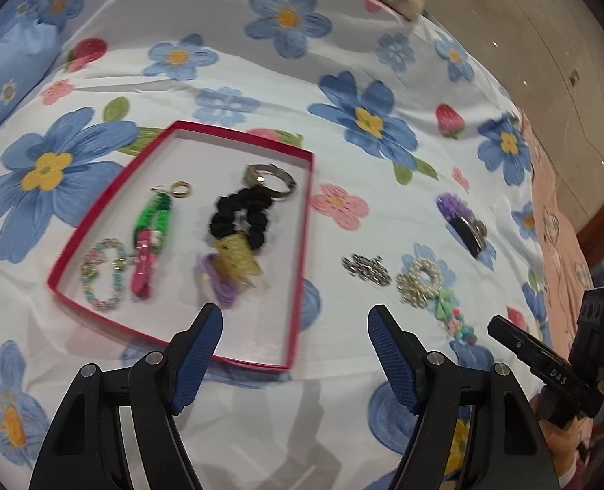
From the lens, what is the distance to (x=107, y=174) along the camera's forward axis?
218mm

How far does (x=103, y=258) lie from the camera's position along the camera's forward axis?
17.6cm

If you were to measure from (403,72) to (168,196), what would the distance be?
593 millimetres

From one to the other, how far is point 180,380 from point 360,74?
0.611 meters

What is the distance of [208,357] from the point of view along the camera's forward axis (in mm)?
89

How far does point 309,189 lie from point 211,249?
130 mm

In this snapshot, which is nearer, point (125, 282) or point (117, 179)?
point (125, 282)

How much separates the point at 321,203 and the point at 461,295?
0.794 feet

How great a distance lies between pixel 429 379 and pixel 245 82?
19.85 inches

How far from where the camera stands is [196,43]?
1.120 ft

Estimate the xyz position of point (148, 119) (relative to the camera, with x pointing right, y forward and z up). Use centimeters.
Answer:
(-23.2, 29.3, 19.1)

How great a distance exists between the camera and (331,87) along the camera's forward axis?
0.471 m

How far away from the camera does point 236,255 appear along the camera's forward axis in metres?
0.196

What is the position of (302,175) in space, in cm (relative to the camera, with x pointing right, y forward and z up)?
(0.1, 33.0, 9.5)

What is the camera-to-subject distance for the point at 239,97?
37.0 centimetres

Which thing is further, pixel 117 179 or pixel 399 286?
pixel 399 286

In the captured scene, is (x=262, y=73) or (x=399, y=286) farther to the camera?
(x=262, y=73)

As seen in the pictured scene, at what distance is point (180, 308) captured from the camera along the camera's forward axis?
0.600ft

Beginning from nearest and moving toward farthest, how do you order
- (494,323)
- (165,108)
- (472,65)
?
1. (494,323)
2. (165,108)
3. (472,65)

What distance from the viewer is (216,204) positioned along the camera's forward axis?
0.236m

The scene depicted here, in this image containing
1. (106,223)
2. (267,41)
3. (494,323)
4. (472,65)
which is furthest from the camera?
(472,65)

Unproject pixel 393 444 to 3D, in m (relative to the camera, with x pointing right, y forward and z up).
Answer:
(0.076, 0.145, -0.163)

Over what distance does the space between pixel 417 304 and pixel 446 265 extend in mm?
110
